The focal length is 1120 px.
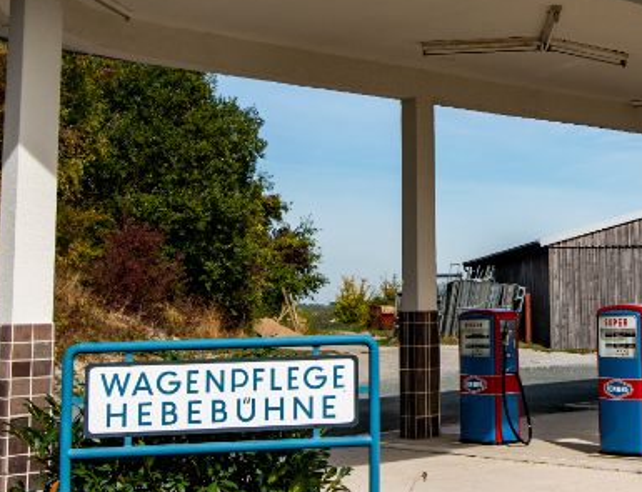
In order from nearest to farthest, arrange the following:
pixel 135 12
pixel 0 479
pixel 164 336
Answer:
pixel 0 479
pixel 135 12
pixel 164 336

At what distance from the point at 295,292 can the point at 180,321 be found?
7.61 m

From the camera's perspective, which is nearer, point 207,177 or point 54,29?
point 54,29

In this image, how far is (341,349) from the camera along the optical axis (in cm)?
3016

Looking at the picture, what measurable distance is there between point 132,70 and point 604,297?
16053 millimetres

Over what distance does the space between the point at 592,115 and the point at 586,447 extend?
5321 millimetres

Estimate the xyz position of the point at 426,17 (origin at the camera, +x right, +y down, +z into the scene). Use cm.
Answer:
(100, -218, 1054)

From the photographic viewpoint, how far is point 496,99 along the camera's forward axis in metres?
14.0

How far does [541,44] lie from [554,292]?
24956 mm

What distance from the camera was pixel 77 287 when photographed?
24.9 meters

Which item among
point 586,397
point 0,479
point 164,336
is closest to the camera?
point 0,479

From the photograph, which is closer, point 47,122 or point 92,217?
point 47,122

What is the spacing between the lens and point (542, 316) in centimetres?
3586

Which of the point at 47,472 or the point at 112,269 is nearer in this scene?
the point at 47,472

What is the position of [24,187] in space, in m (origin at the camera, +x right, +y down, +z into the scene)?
(-2.12, -0.44, 8.32)

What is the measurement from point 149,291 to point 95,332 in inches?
184

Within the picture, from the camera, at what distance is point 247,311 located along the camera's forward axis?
3246 cm

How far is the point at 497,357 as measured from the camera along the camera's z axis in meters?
12.3

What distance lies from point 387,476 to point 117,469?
5.11m

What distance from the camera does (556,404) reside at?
17.7 metres

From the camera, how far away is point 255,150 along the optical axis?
112 ft

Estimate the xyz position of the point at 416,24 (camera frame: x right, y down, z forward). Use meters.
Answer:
(0.93, -2.18, 10.84)

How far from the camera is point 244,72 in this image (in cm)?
1210
